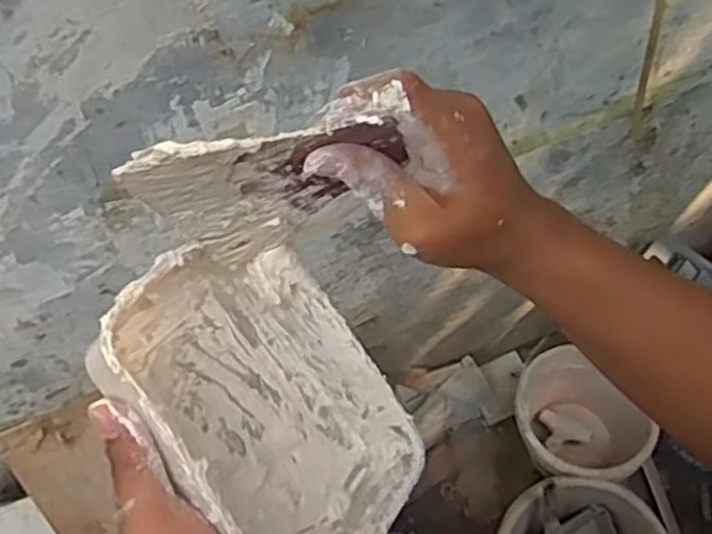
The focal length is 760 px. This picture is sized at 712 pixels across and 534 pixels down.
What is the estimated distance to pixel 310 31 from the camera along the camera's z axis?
0.633 metres

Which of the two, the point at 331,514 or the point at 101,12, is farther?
the point at 101,12

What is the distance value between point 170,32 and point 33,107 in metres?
0.119

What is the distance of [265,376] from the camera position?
41.9 centimetres

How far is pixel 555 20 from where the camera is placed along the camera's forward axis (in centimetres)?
74.3

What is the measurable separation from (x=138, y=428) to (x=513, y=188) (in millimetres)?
199

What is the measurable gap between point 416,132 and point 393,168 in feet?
0.113

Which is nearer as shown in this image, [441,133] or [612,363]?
[441,133]

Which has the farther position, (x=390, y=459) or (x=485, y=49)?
(x=485, y=49)

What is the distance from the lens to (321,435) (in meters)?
0.432

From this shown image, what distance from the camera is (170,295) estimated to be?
15.59 inches

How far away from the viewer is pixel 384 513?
1.328 ft

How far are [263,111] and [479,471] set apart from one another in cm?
107.4

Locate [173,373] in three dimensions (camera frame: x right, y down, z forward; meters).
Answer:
(-0.085, 0.049, 0.385)

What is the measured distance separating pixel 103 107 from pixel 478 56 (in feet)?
1.167

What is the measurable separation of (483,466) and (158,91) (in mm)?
1153

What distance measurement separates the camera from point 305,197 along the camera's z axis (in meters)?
0.368

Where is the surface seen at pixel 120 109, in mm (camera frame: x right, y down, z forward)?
(-188, -130, 633)

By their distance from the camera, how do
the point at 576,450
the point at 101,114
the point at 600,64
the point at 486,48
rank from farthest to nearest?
the point at 576,450, the point at 600,64, the point at 486,48, the point at 101,114

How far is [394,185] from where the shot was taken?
0.336 m

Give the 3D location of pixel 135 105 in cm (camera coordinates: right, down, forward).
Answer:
(-17.7, -13.4, 63.6)

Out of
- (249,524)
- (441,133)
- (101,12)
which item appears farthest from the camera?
(101,12)

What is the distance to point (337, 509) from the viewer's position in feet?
1.382
